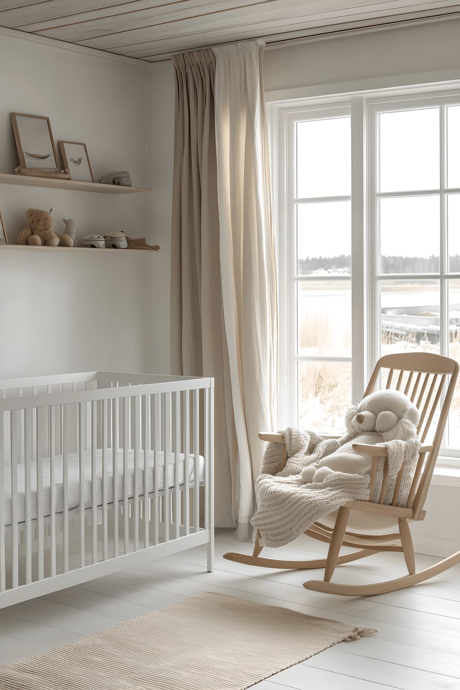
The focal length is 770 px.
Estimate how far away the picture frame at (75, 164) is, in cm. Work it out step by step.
Opposite edges: (58, 141), (93, 181)
Physical size: about 26.3 cm
Size in pixels = sqrt((93 - 58)^2 + (181 - 141)^2) = 53 px
Depth = focal length * physical size / size in pixels = 770 * 26.3 / 53 = 382.1 cm
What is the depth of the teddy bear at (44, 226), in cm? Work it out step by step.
Opposite edges: (17, 236), (73, 242)
Physical size: about 25.1 cm
Size in pixels = sqrt((73 - 17)^2 + (242 - 236)^2) = 56 px
Depth = focal length * physical size / size in pixels = 770 * 25.1 / 56 = 345.1 cm
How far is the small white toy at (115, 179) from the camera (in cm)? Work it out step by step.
Opposite edges: (98, 179), (131, 182)
Physical size: about 16.4 cm
Size in pixels = sqrt((131 - 98)^2 + (182 - 179)^2) = 33 px
Depth = focal length * physical size / size in pixels = 770 * 16.4 / 33 = 382.7 cm
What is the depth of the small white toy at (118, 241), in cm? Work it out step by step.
Opposite edges: (104, 236), (130, 236)
Physical size: about 12.6 cm
Size in pixels = 130 - 104 = 26 px
Depth = focal length * physical size / size in pixels = 770 * 12.6 / 26 = 373.2 cm
